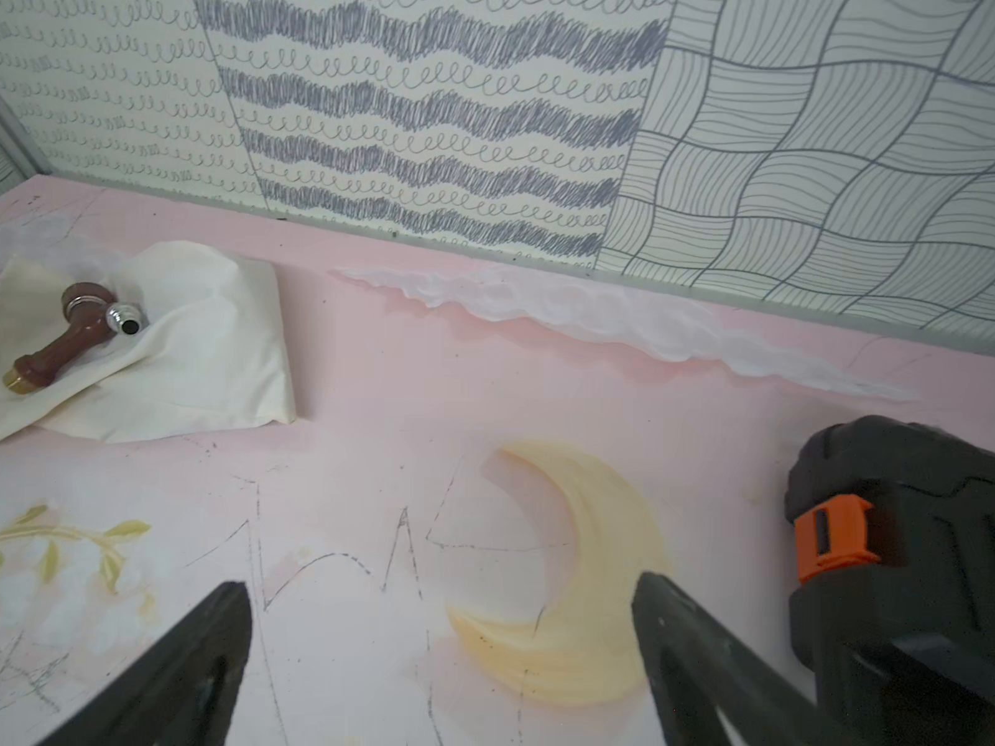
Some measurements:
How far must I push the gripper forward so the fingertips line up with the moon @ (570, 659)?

8.0 centimeters

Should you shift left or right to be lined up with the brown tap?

left

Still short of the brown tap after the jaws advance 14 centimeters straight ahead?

yes

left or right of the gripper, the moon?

right

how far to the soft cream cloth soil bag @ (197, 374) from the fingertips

28.4 centimeters

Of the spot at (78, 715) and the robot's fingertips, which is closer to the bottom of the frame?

the spot at (78, 715)

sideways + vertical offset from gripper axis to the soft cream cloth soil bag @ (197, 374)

18.2 centimeters to the left, then 5.7 centimeters down

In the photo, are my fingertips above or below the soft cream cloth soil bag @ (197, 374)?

below

